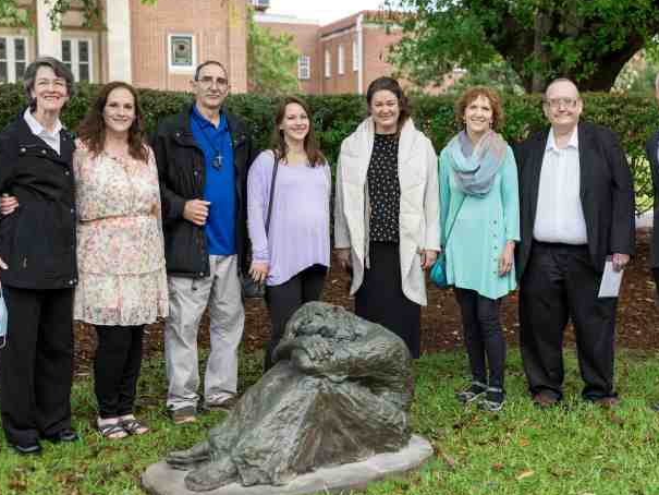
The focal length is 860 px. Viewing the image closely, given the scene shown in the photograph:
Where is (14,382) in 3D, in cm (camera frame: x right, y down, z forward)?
(-181, 77, 503)

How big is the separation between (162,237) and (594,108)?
672 centimetres

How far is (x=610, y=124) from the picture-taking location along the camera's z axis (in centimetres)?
1043

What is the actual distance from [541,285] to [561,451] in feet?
3.94

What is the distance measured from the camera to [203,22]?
28.9 metres

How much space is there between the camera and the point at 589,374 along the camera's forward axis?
5917 millimetres

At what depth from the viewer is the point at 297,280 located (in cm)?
572

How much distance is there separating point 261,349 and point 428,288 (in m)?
2.86

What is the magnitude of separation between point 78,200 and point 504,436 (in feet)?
9.65

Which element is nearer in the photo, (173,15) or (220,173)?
(220,173)

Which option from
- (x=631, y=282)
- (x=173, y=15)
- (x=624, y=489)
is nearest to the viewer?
(x=624, y=489)

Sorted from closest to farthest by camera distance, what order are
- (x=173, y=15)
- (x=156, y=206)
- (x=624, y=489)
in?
(x=624, y=489) → (x=156, y=206) → (x=173, y=15)

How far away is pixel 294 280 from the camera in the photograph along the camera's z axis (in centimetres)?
569

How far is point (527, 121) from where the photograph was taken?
34.5 ft

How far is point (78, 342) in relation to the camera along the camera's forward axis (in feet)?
26.8

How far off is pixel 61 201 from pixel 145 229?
0.53 meters

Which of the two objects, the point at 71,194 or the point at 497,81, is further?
the point at 497,81

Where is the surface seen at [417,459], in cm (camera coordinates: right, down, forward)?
(48, 116, 469)

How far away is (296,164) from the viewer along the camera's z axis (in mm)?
5652

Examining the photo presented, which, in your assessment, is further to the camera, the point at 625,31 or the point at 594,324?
the point at 625,31

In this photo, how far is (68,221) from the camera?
4992 mm

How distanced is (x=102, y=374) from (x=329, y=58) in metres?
46.9

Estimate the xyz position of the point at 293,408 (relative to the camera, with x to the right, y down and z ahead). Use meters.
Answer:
(-0.18, 0.82, 4.42)
